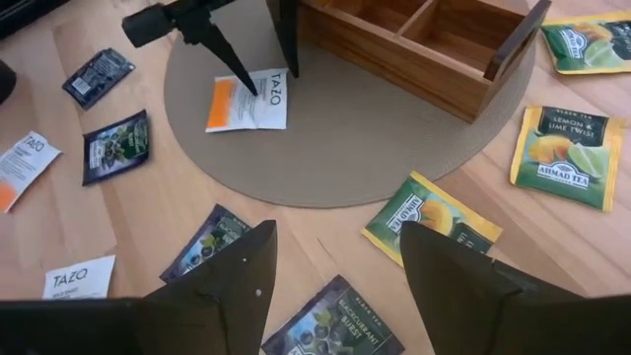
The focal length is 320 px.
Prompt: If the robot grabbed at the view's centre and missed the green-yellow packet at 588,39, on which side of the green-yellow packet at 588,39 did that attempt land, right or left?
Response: Left

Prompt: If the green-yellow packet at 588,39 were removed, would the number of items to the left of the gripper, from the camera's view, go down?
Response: No

